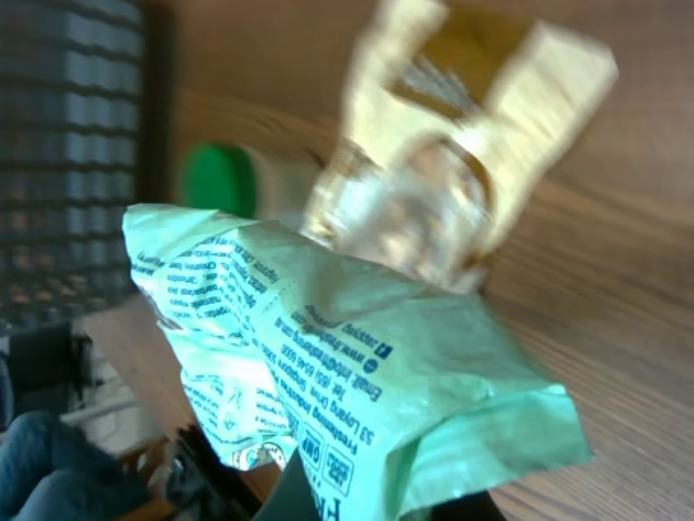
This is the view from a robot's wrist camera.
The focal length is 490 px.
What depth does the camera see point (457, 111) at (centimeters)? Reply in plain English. Seen from the camera, point (457, 111) lies at a depth of 26.1 centimeters.
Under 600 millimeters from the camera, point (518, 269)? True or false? true
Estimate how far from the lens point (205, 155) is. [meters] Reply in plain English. From where the picture was taken, point (205, 155) is about 0.337 meters away.
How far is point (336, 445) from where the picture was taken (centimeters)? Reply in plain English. The camera is separated from point (336, 445) by 6.8 centimeters.
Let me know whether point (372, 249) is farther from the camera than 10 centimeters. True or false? true
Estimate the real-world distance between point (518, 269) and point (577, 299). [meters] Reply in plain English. Point (518, 269) and point (577, 299) are 0.036 meters apart.
